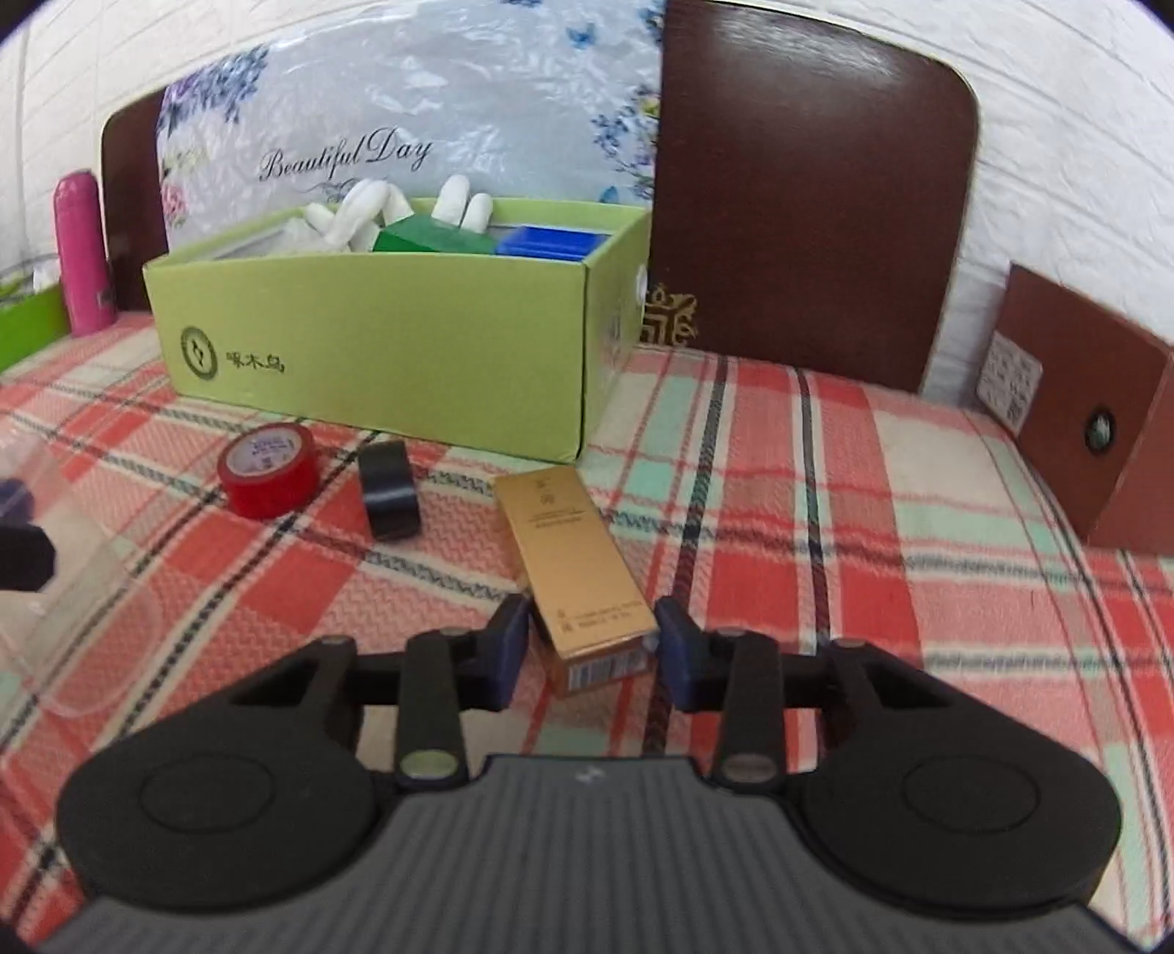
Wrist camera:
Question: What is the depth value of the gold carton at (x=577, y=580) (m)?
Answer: 0.156

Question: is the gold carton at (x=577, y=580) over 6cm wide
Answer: No

